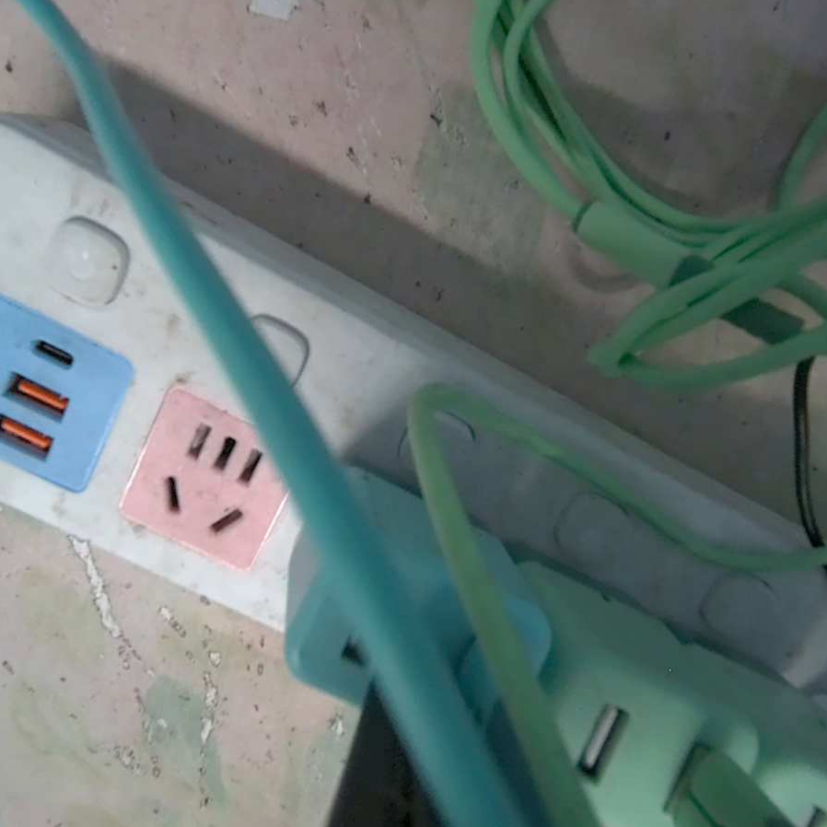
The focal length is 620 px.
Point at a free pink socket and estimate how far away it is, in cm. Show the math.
Location: (203, 491)
Opposite edges: (144, 447), (279, 511)
Size in the image = √((279 − 144)² + (511 − 447)²) = 149 px
Physical size ≈ 3.4 cm
Distance from the camera = focal length × physical size ÷ size in the image = 620 × 3.4 ÷ 149 = 14.1 cm
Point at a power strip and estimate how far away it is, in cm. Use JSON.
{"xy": [43, 238], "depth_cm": 12.9}
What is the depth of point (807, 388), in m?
0.160
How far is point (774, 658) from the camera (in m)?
0.155
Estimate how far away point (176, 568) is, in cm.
14.8
